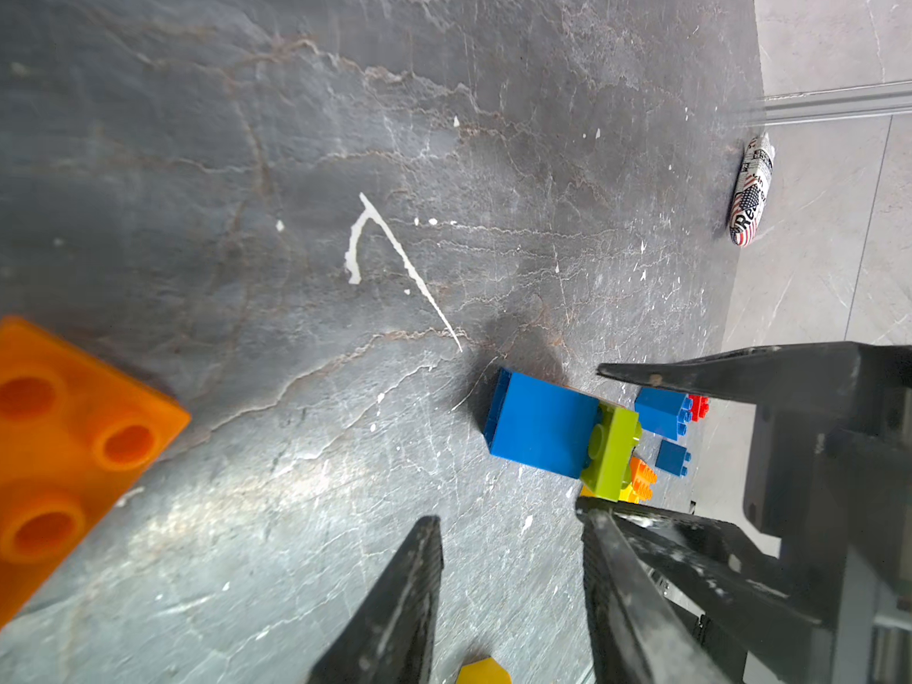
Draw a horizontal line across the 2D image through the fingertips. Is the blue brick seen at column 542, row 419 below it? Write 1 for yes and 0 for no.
0.
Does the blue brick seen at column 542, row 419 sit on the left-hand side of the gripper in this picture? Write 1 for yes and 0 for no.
0
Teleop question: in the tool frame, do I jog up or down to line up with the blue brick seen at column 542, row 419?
Down.
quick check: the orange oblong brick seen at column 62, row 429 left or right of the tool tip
Left.
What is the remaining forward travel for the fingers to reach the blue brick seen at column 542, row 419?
Roughly 67 mm.
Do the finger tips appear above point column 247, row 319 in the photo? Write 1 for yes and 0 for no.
0.
